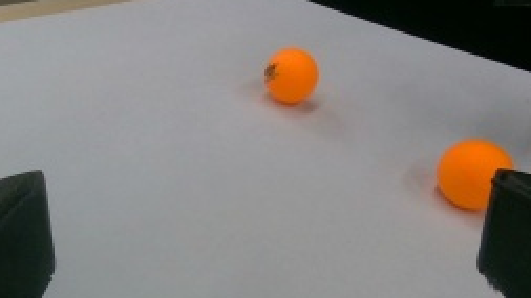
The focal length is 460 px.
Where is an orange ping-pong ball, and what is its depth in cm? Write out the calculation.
Pixel: (469, 164)
Endpoints: (451, 200), (490, 142)
Span in the image = sqrt((490 - 451)^2 + (200 - 142)^2) = 70 px
True span: about 3.8 cm
Depth = focal length * true span / span in the image = 460 * 3.8 / 70 = 25.0 cm
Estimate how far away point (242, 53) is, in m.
0.416
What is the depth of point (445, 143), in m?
0.328
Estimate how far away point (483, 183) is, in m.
0.244
